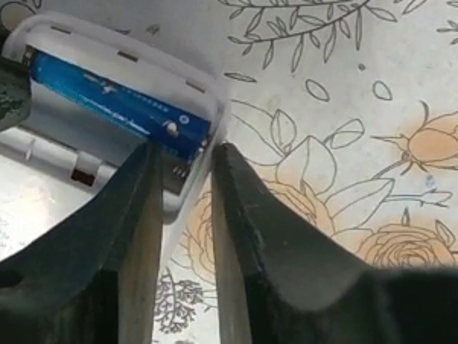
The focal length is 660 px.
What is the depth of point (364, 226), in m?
0.178
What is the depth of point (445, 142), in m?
0.164
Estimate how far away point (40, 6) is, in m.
0.157
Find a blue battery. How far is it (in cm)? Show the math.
Location: (127, 107)
Opposite edges: (29, 56), (203, 143)
Apparent size = √((203 - 29)² + (143 - 56)²) = 195 px
Physical size ≈ 4.3 cm
Depth = focal length × physical size / apparent size = 660 × 4.3 / 195 = 14.6 cm
